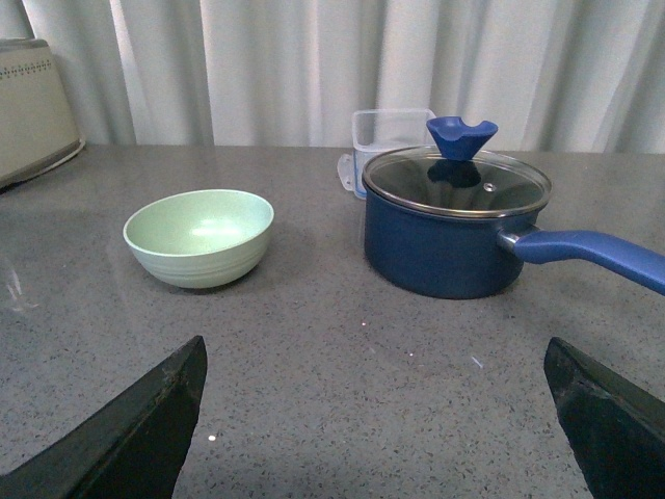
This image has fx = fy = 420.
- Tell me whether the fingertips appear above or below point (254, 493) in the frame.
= Above.
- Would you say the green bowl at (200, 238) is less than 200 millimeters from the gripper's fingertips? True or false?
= False.
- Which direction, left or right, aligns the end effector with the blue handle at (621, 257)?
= right
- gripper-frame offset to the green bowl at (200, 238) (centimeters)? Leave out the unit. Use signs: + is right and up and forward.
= (-14.7, -13.0, 30.3)
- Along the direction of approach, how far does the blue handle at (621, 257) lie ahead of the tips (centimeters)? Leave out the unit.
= 14.0
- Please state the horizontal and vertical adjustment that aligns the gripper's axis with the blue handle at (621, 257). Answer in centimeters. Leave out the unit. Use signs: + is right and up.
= (16.7, -5.7)
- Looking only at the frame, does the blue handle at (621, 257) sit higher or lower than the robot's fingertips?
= Higher.
